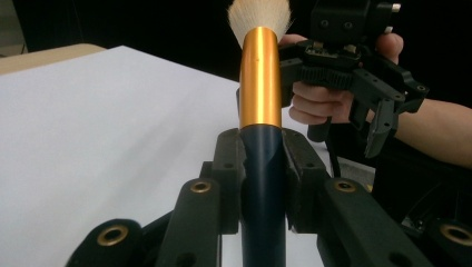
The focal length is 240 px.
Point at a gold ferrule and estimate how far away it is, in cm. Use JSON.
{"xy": [259, 78], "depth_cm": 9.1}
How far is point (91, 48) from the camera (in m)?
0.569
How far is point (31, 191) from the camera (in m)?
0.211
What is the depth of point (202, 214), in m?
0.052
